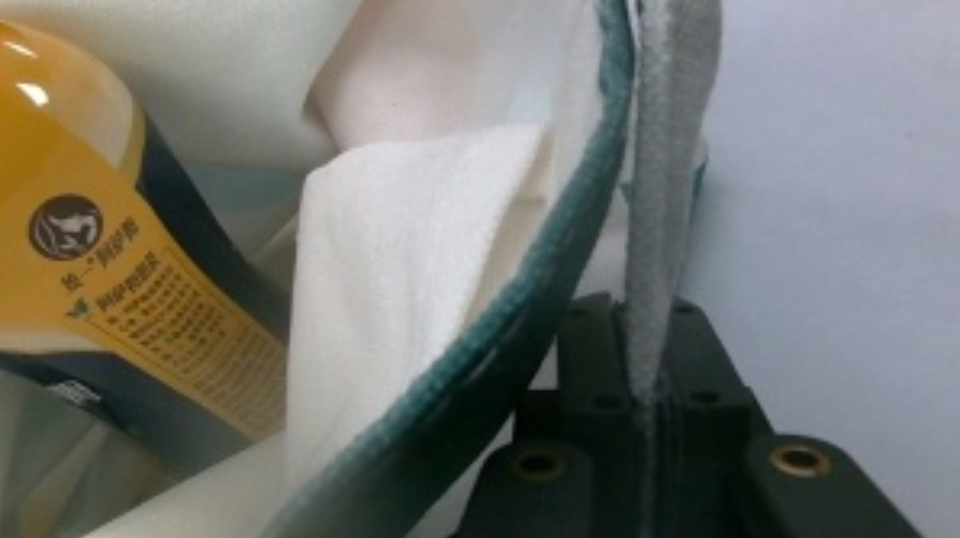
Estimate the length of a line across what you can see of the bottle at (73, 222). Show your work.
Actual size: about 5.4 cm
Opposite edges: (5, 368), (133, 97)
Size in pixels = sqrt((133 - 5)^2 + (368 - 97)^2) = 300 px
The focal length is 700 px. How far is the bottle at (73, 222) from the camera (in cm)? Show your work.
Distance = focal length * actual size / size in pixels = 700 * 5.4 / 300 = 12.6 cm
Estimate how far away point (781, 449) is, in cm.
7.3
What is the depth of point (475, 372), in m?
0.08
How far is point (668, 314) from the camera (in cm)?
9.9
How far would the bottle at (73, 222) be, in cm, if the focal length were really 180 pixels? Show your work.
Distance = focal length * actual size / size in pixels = 180 * 5.4 / 300 = 3.2 cm
